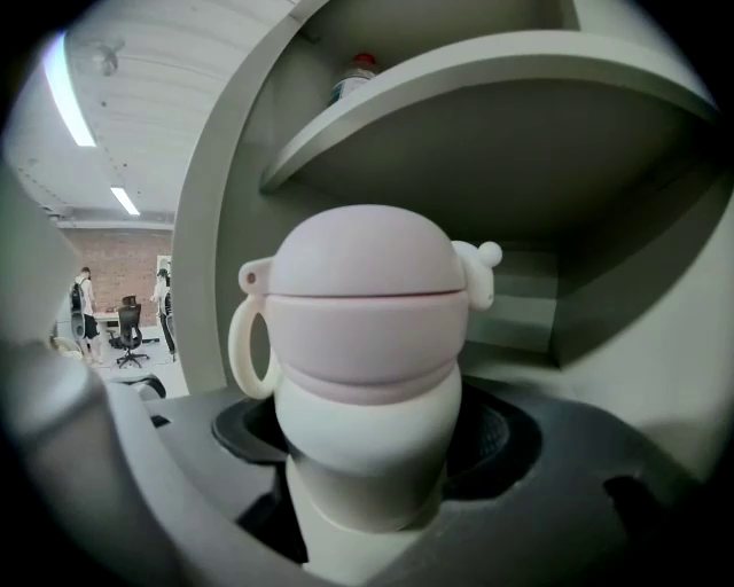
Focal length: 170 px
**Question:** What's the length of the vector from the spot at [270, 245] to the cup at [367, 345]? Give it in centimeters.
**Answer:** 12.5

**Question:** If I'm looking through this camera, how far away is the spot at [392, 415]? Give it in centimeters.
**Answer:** 5.4

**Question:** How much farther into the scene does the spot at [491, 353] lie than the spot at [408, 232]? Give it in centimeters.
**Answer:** 21.5

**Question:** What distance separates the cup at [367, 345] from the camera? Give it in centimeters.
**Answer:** 5.0

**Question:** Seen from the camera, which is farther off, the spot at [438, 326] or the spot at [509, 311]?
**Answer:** spot at [509, 311]

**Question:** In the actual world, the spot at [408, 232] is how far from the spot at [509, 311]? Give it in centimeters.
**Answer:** 36.8

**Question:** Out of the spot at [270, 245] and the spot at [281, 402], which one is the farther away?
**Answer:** spot at [270, 245]

